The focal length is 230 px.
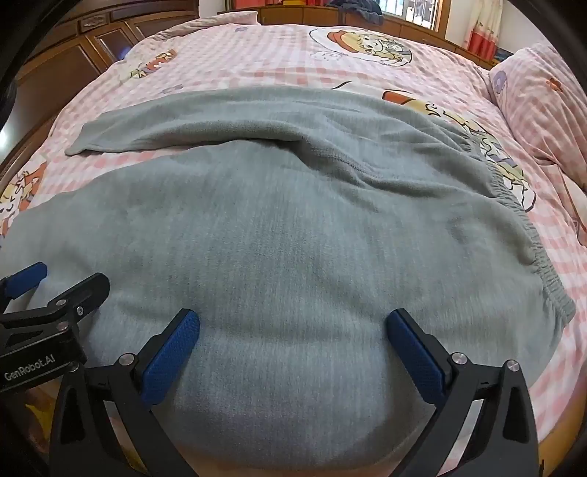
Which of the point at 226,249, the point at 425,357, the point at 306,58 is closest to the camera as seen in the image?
the point at 425,357

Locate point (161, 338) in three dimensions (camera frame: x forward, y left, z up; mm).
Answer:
(71, 51, -35)

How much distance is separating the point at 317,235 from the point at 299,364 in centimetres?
6.4

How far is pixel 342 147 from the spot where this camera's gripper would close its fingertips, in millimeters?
130

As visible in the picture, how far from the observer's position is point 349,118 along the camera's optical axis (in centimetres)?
19.6

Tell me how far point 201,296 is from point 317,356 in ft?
0.190

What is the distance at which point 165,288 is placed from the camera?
9.7 centimetres

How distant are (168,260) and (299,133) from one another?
0.390ft

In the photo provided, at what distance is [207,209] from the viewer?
12.2 centimetres

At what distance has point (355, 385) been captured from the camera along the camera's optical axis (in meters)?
0.078

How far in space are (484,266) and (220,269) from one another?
14.9cm

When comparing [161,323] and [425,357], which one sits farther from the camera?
[161,323]

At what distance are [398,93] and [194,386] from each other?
0.428 m

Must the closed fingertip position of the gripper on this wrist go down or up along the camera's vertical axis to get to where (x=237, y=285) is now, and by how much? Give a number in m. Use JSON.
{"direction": "up", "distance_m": 0.019}

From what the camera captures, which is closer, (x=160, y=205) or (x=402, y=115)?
(x=160, y=205)

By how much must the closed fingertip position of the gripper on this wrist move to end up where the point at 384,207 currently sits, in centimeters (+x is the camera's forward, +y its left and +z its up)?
(0.5, -5.6, 6.2)

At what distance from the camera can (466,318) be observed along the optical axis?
0.285 feet

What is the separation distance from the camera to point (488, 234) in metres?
0.108

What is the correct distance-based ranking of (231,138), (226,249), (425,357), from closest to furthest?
(425,357) < (226,249) < (231,138)

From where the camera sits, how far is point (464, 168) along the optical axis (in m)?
0.150

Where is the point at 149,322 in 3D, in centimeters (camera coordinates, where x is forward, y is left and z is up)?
(8.7, 6.9, -3.6)

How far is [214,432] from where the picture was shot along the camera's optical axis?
0.215ft

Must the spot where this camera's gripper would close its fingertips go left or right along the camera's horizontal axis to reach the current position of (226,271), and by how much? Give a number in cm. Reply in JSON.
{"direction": "left", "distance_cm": 3.4}

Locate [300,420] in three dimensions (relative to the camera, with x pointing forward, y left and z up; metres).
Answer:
(0.071, -0.002, -0.069)

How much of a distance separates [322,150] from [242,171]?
5.6cm

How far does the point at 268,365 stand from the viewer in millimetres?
83

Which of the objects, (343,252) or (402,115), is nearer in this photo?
(343,252)
